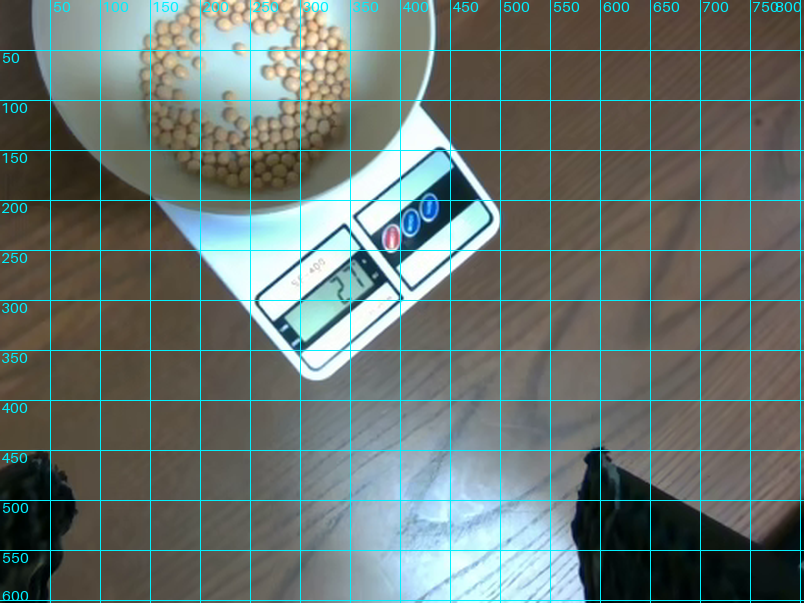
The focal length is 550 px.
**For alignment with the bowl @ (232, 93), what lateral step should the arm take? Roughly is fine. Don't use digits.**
Two inches left

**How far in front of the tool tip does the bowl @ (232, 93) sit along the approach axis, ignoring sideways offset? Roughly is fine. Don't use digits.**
Nine inches

